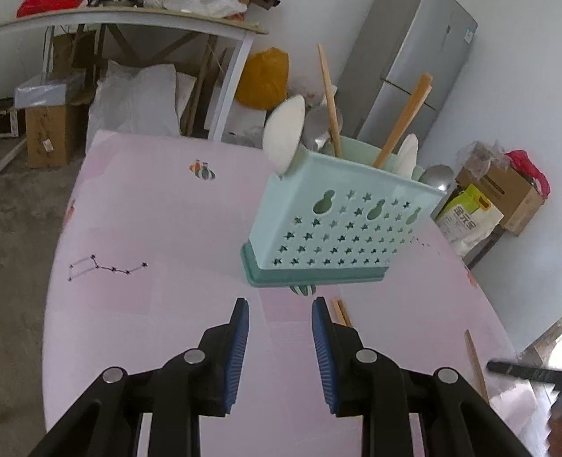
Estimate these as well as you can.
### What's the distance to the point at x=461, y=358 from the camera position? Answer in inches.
10.5 in

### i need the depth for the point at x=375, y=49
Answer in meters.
1.562 m

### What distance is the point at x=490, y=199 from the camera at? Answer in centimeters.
112.8 cm

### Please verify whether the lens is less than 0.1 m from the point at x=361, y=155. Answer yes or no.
no

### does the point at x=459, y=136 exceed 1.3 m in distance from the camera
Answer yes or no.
yes

